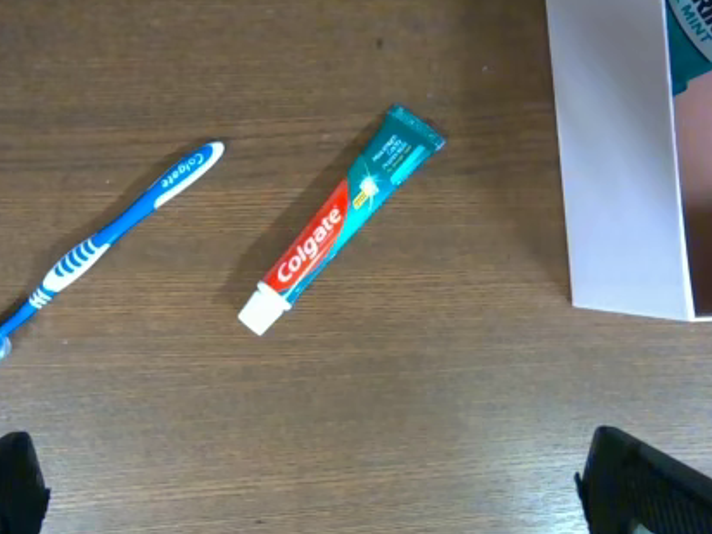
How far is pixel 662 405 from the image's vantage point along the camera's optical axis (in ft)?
1.102

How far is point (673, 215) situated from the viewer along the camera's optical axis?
0.781 feet

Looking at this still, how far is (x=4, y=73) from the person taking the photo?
0.933ft

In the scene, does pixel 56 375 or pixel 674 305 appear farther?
pixel 56 375

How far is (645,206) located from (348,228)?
137 mm

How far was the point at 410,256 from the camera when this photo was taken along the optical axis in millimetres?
315

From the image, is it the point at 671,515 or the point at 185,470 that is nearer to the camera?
the point at 671,515

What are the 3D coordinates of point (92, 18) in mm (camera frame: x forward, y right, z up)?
(291, -142, 135)

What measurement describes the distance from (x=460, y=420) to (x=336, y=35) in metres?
0.226

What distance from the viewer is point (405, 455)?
0.314 m

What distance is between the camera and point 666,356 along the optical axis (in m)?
0.336

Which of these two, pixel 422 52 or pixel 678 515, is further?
pixel 422 52

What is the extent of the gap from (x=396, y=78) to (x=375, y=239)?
9.1cm

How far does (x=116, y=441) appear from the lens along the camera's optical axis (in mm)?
292

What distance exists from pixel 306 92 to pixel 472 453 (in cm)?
22.1

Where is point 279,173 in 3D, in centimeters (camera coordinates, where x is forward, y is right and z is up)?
(30.5, -4.2, 5.1)

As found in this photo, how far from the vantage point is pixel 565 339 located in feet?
1.075

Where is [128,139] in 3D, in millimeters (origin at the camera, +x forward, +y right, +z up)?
(293, -123, 69)

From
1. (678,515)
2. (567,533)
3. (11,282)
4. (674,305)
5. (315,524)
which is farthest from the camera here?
(567,533)

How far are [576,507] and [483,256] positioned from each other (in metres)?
0.153

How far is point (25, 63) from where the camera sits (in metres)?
0.286

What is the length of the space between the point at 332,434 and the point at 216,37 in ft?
0.744

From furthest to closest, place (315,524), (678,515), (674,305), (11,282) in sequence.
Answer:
(315,524)
(11,282)
(674,305)
(678,515)
